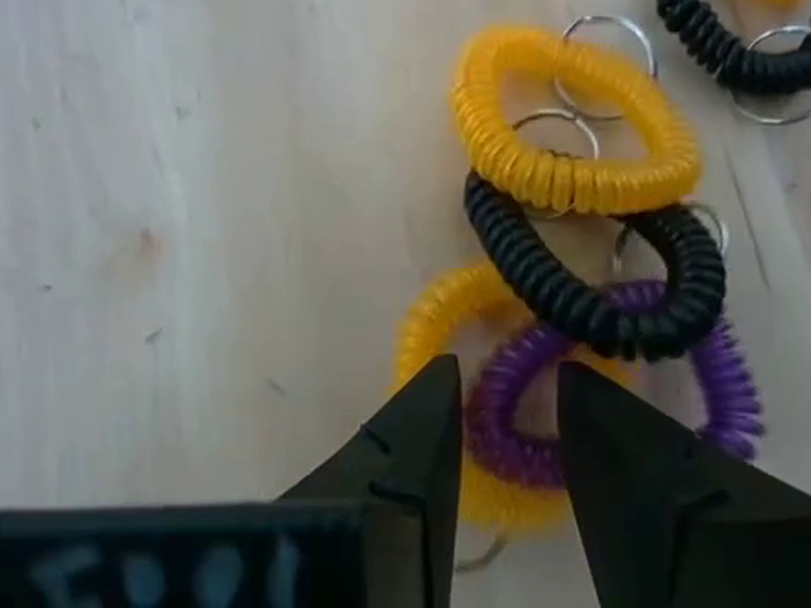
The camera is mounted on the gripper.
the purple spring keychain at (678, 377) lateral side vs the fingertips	Right
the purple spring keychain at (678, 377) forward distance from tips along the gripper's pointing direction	1.6 cm
